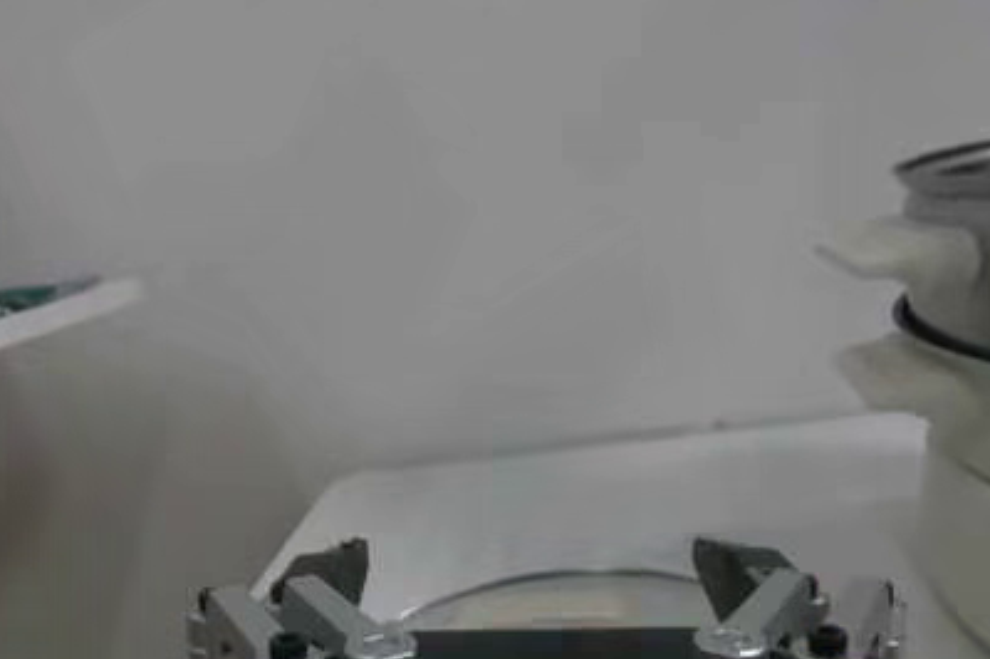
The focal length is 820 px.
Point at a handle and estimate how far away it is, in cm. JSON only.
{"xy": [909, 251], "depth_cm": 32.6}
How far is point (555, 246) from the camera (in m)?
0.691
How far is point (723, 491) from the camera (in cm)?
58.5
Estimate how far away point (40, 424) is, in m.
0.807
